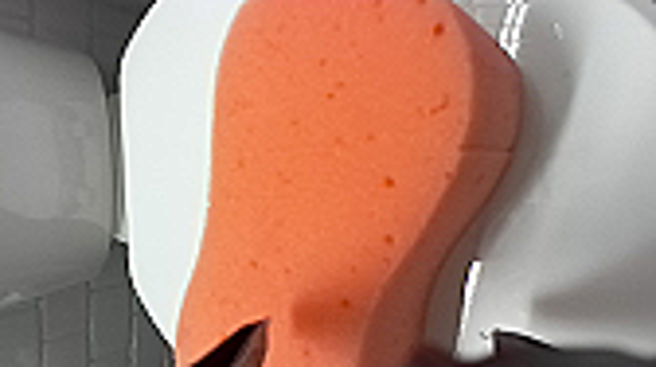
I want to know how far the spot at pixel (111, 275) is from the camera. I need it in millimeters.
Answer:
680
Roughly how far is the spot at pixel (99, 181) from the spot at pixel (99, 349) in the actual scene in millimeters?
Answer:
494
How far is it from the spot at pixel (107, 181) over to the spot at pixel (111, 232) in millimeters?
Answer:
59
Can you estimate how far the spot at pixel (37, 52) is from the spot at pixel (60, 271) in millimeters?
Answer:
230
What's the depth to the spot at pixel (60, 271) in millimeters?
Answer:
365
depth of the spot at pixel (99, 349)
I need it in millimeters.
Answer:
687
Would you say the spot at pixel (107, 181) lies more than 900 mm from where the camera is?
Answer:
no
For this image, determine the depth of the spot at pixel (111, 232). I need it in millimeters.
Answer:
394
